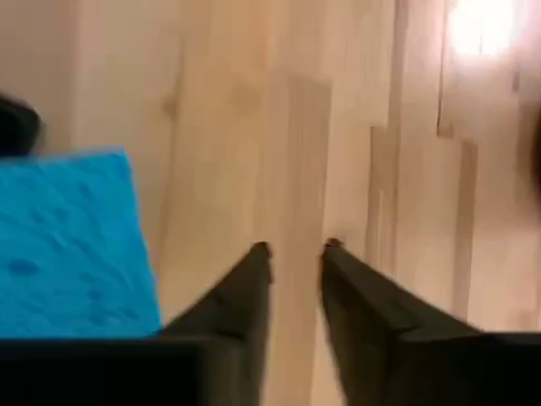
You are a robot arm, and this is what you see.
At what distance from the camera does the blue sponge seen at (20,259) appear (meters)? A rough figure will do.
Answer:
About 0.11 meters.
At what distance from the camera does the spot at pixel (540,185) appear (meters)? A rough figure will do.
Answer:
About 0.30 meters.
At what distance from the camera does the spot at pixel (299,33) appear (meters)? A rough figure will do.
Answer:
About 0.21 meters.
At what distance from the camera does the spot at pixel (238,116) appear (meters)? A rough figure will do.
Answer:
About 0.20 meters.
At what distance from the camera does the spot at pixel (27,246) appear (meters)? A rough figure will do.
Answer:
About 0.11 meters.
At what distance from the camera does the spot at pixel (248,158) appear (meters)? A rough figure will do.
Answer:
About 0.20 meters.
